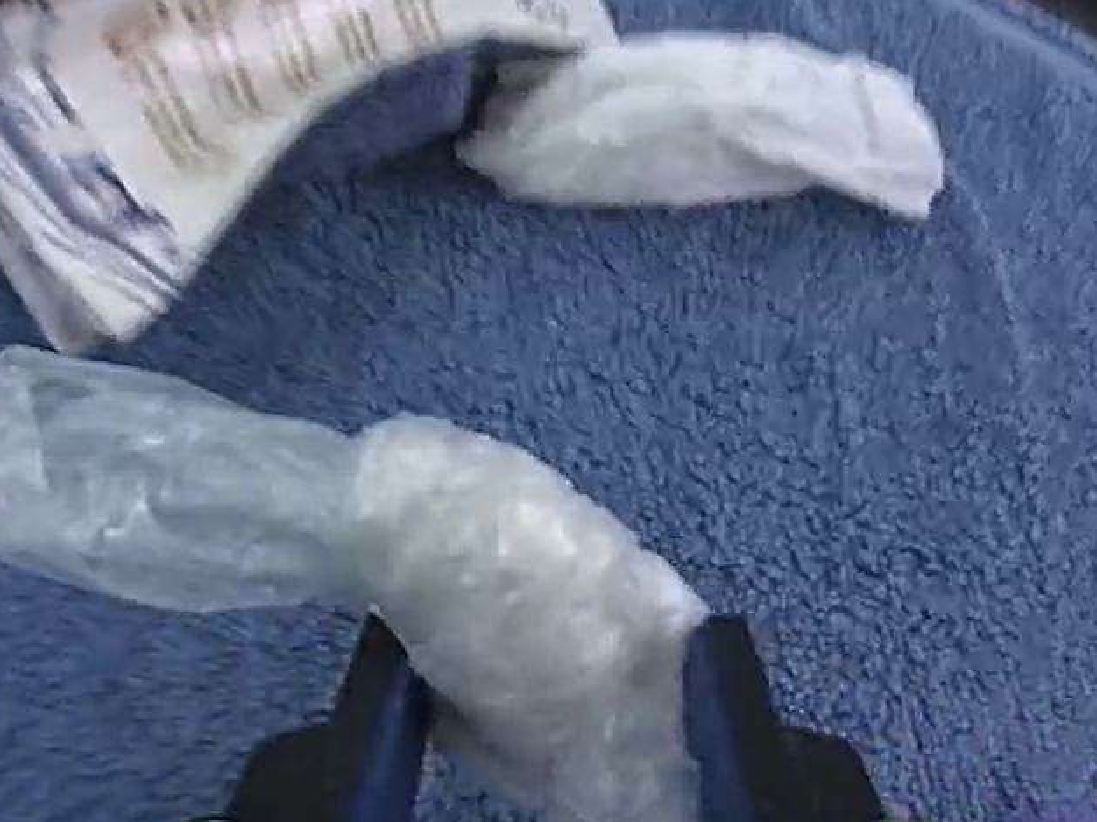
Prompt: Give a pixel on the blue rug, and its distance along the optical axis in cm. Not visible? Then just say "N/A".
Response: 926,412, 22.2 centimetres

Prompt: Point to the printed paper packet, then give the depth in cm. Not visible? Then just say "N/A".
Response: 260,44, 16.6 centimetres

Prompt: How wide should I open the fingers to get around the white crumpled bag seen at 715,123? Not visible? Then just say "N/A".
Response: 3.8 centimetres

